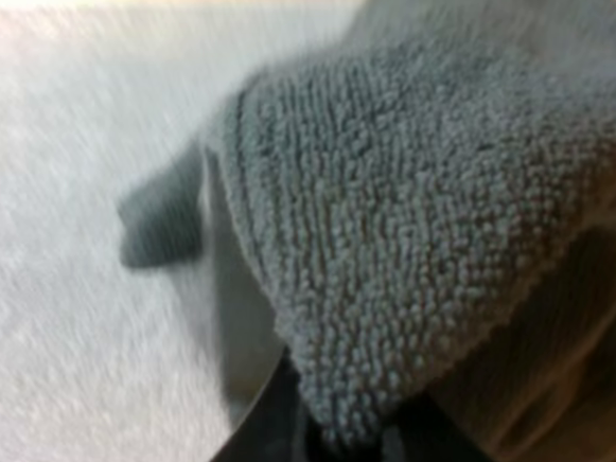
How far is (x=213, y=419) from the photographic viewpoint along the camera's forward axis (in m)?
0.270

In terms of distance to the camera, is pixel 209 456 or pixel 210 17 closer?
pixel 209 456

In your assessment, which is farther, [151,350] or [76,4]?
[76,4]

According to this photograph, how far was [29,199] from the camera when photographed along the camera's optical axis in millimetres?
321

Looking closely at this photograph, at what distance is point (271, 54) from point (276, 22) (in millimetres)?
21

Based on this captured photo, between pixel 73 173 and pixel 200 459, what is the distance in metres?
0.155

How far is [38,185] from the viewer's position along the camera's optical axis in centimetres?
32.4

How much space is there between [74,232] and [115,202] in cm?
2.3

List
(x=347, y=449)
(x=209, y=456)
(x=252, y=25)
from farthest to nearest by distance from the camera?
(x=252, y=25) → (x=209, y=456) → (x=347, y=449)

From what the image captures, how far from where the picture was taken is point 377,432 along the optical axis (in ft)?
0.280

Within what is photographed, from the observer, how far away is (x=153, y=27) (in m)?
0.359

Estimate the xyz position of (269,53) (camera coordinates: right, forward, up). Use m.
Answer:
(-0.020, 0.345, 0.095)

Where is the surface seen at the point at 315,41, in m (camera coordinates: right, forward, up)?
(0.004, 0.346, 0.101)

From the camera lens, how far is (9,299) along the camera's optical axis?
300 millimetres

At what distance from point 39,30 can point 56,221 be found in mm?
123

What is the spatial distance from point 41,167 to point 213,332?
0.422ft

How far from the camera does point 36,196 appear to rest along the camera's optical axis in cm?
32.1

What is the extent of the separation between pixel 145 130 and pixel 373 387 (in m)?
0.271

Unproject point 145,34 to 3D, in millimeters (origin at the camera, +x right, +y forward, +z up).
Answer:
(-89, 357, 108)

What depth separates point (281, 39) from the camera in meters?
0.348

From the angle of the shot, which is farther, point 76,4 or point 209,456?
point 76,4

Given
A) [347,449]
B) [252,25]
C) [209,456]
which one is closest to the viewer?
[347,449]

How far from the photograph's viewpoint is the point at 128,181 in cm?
32.1
